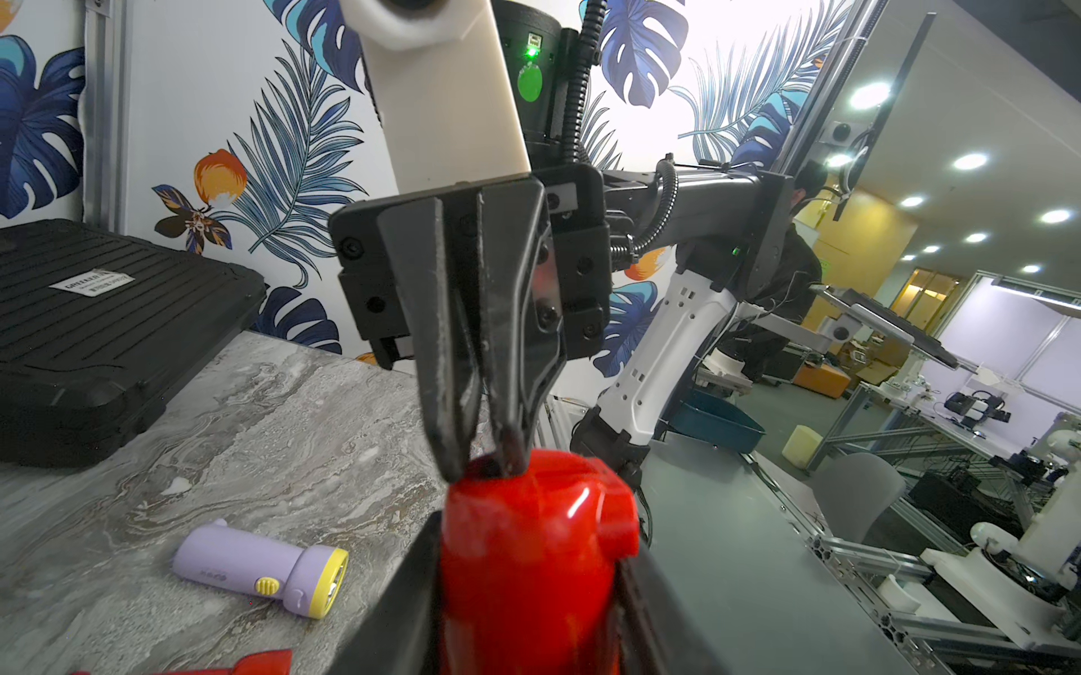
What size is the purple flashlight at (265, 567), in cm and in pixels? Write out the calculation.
Actual size ≈ 12.7 cm
Opposite edges: (180, 546), (339, 586)
Size in pixels = √((339 - 180)² + (586 - 546)²) = 164 px
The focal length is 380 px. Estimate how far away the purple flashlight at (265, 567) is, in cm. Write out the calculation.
Depth = focal length · actual size / size in pixels = 380 · 12.7 / 164 = 29.4 cm
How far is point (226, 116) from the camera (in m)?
0.552
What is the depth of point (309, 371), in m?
0.581
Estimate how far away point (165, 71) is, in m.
0.525
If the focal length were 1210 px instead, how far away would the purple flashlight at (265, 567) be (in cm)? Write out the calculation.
Depth = focal length · actual size / size in pixels = 1210 · 12.7 / 164 = 93.7 cm
